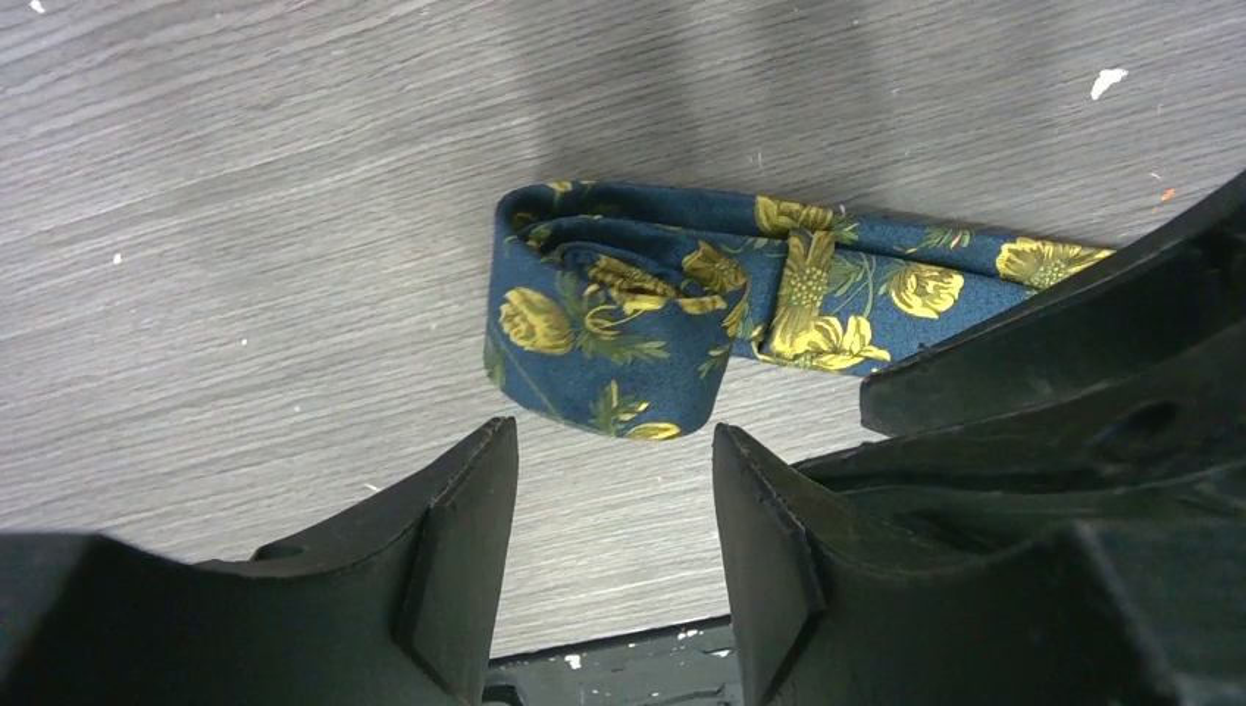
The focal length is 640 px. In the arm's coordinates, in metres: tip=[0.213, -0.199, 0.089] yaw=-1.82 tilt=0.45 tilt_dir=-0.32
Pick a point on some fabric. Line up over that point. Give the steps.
Fabric: pixel (656, 280)
Going straight down, the gripper lands at: (610, 390)
Gap right in the image ≈ 0.013 m
Gap up in the image ≈ 0.025 m
Image right, in the arm's axes = (cos(yaw), sin(yaw)) = (cos(-1.82), sin(-1.82)) = (-0.247, -0.969)
Image up, in the arm's axes = (-sin(yaw), cos(yaw)) = (0.969, -0.247)
Move = gap right × image right + gap up × image up = 0.013 × (-0.247, -0.969) + 0.025 × (0.969, -0.247) = (0.021, -0.019) m
Target = tip + move = (0.213, -0.199) + (0.021, -0.019) = (0.234, -0.218) m
Length of the move = √(0.021² + (-0.019)²) = 0.028 m
Lined up already (within 0.02 m)? 0.028 ≥ 0.02, so no
